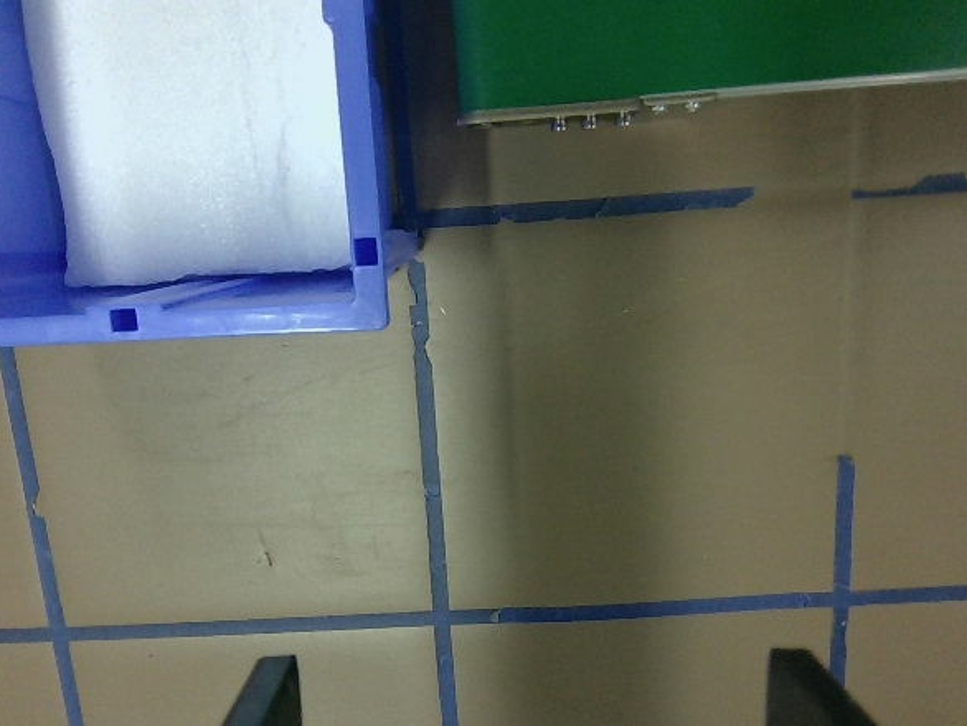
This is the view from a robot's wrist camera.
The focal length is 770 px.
How deep is the blue bin at (x=4, y=296) relative to the fingertips, in the gripper's pointing direction? Tell me briefly.
Answer:
Around 20.5 cm forward.
In this wrist-cam shot, should you move up or down to point straight at the blue bin at (x=4, y=296)? Answer in a sentence.
Answer:
Camera frame says up.
The gripper needs to line up with the blue bin at (x=4, y=296); what side-to-side move does that take? Tell me briefly.
Answer:
Close to 23.0 cm to the left.
